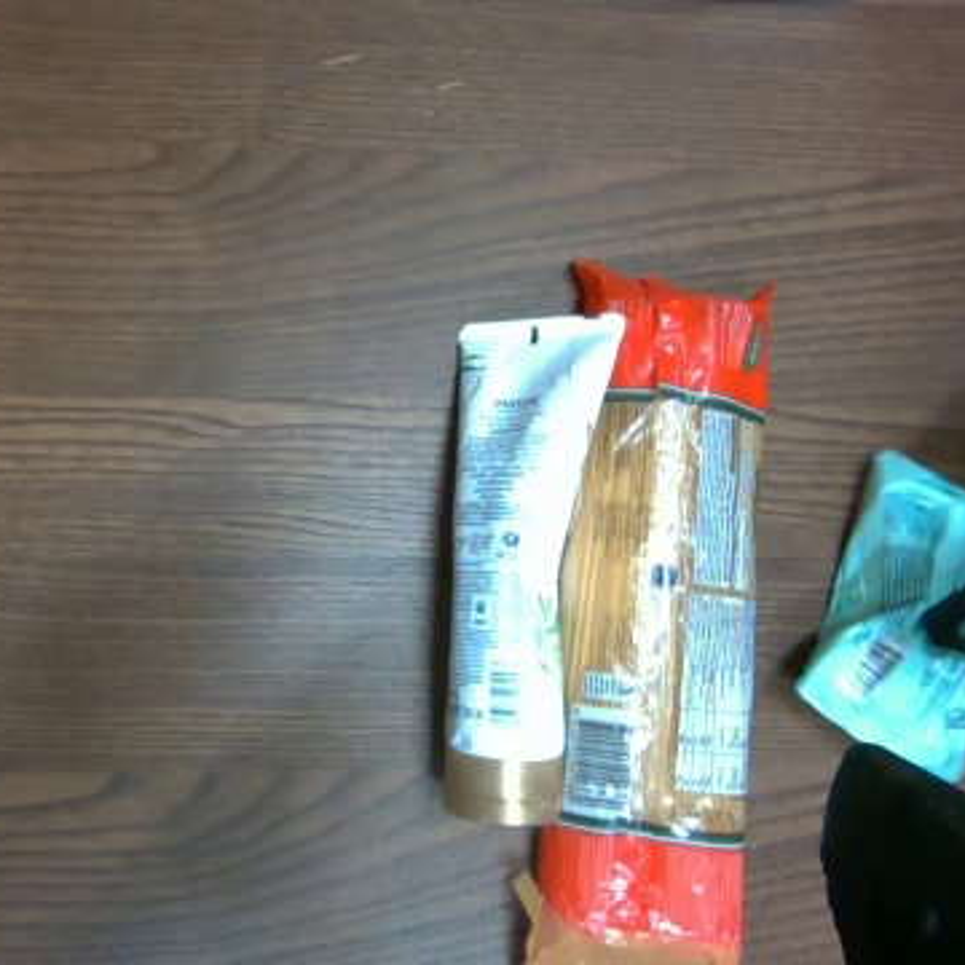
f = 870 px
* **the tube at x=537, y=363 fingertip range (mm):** 301
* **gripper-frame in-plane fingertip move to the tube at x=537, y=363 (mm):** 78 right / 45 down
